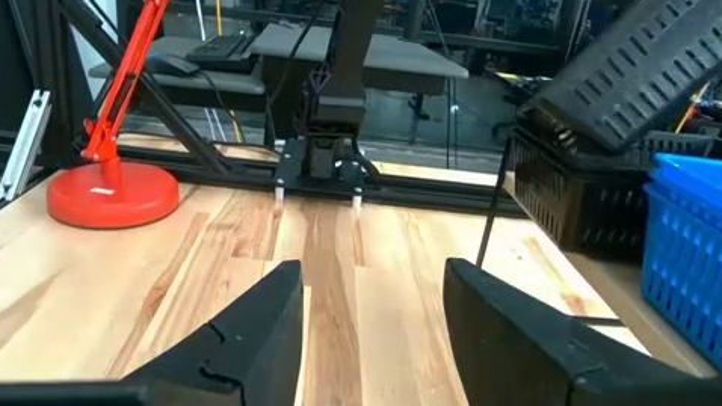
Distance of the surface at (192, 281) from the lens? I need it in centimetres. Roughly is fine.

46 cm

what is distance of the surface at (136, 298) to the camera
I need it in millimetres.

426 mm

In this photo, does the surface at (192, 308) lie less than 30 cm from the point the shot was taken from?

No

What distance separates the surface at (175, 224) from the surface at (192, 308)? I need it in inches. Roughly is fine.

6 in

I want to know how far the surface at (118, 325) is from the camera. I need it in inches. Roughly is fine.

15 in

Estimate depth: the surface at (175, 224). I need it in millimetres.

558 mm

